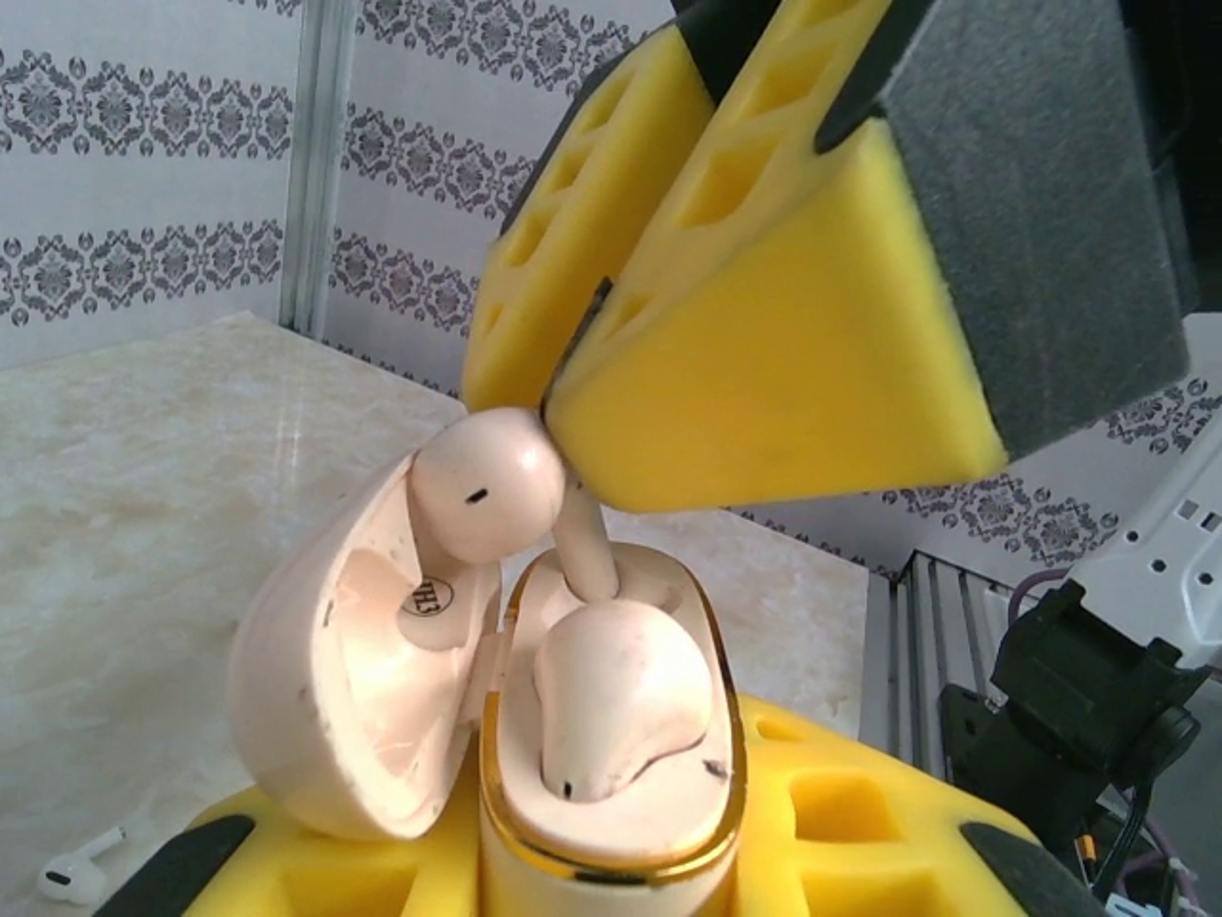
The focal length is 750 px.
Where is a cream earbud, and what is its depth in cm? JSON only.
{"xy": [621, 673], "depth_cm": 6.1}
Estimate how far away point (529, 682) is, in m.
0.070
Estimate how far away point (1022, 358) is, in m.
0.067
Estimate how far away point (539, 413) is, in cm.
8.2
